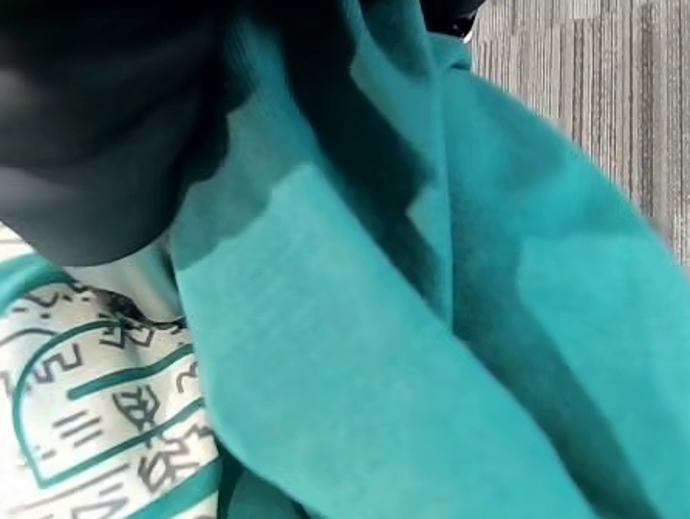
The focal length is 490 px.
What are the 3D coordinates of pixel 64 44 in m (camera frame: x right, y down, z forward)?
(-0.026, -0.020, 0.044)

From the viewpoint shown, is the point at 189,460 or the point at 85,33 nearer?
the point at 85,33

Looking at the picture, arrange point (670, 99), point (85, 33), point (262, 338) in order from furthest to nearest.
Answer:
point (670, 99)
point (262, 338)
point (85, 33)

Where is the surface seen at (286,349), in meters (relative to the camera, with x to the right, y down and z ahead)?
(-0.008, 0.012, 0.066)

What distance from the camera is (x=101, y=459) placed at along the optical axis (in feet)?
0.23

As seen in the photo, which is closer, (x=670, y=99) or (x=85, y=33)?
(x=85, y=33)

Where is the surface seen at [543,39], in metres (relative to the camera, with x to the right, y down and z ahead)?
(0.262, -0.293, 0.688)

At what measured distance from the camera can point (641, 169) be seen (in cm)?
61.3

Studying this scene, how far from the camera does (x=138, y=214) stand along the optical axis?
6.0cm

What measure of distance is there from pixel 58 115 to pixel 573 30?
0.76m

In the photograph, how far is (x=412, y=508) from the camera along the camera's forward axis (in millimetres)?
72

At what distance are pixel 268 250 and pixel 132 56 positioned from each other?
2.7 cm

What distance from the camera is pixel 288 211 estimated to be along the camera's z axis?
0.203 feet

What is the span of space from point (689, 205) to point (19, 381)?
676 millimetres

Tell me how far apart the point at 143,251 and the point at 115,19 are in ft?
0.10

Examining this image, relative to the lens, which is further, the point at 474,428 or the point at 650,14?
the point at 650,14

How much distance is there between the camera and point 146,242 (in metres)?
0.07

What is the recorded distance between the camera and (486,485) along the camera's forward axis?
2.86 inches

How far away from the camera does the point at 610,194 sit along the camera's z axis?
0.09m

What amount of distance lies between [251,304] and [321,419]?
19 mm

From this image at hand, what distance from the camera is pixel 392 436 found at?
0.232 feet

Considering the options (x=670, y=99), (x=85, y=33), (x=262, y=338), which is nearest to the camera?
(x=85, y=33)

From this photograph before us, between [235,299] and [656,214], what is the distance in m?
0.65
